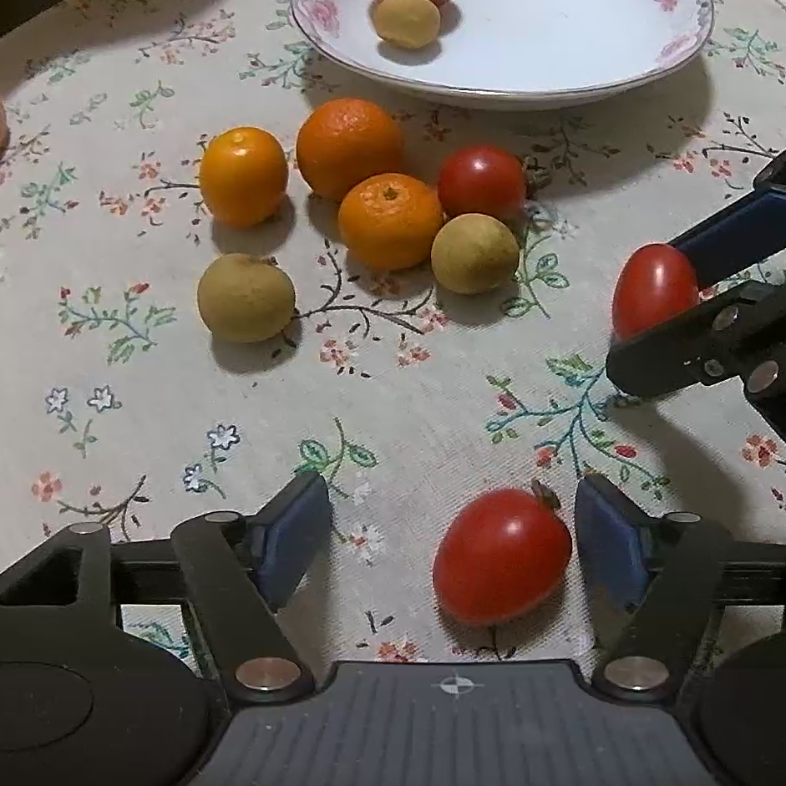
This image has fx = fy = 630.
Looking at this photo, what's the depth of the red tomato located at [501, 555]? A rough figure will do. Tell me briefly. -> It's roughly 13cm from the lens.
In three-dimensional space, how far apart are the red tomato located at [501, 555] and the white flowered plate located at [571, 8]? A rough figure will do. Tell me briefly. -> It's about 25cm.
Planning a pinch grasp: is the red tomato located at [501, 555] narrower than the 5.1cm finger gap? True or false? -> True
